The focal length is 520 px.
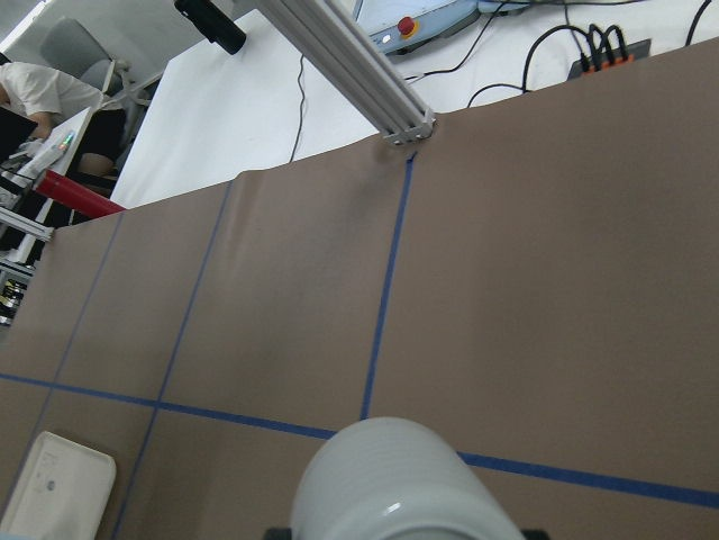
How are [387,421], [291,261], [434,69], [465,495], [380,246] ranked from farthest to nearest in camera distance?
[434,69]
[291,261]
[380,246]
[387,421]
[465,495]

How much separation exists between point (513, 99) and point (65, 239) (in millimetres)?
1212

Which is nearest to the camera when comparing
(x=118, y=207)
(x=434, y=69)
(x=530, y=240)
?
(x=530, y=240)

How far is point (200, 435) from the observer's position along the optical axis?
705 mm

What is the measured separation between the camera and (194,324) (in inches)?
32.30

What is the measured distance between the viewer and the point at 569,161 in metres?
0.521

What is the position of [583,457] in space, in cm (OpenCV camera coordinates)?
(17.5, 14.8, 40.8)

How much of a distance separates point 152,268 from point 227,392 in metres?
0.389

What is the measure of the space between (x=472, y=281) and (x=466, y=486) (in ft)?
1.350

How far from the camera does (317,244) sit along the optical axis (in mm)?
712

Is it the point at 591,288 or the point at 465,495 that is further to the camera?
the point at 591,288

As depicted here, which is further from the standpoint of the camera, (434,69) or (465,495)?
(434,69)

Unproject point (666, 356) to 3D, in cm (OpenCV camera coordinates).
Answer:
(23.6, 6.8, 40.0)

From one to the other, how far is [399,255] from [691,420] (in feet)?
1.084

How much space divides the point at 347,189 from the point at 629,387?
1.433ft

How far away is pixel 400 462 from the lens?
14.0 centimetres

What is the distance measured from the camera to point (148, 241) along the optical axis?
104.2 centimetres

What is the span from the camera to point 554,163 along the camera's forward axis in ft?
1.740

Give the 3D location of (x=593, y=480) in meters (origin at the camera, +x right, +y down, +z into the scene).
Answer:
(0.178, 0.163, 0.397)

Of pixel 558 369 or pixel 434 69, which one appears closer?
pixel 558 369

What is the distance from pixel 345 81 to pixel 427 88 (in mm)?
317

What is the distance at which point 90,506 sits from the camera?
796 millimetres

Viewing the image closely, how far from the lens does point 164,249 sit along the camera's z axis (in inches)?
38.74
